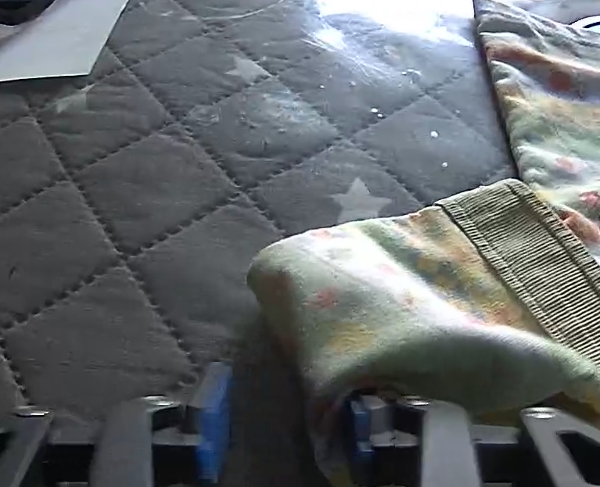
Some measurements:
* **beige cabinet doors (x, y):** beige cabinet doors not visible
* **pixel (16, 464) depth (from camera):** 0.07 metres
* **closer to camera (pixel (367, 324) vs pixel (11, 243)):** pixel (367, 324)
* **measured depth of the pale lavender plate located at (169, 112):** no pale lavender plate in this image
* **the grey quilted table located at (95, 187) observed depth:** 0.23 metres
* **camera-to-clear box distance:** no clear box in this image
